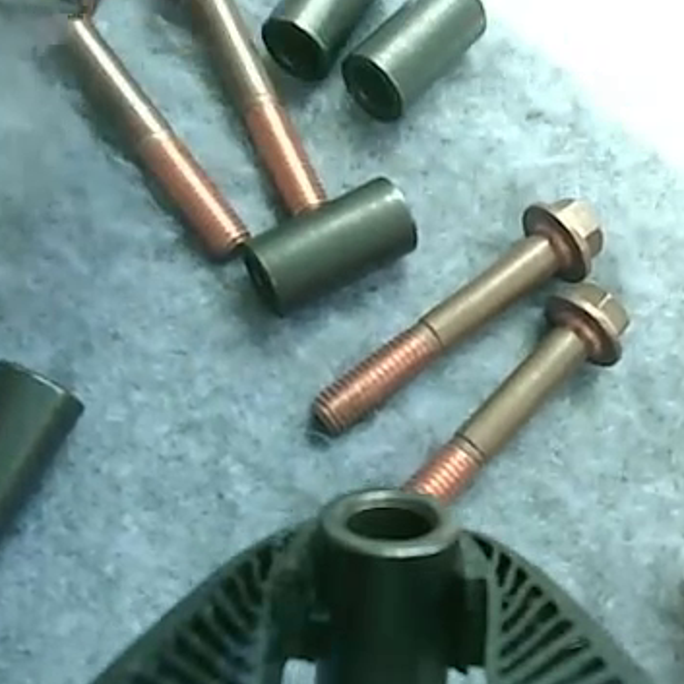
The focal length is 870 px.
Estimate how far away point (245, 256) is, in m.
0.182
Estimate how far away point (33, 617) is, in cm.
16.2
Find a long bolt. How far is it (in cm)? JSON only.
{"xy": [560, 245], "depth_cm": 19.2}
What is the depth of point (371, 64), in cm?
19.3
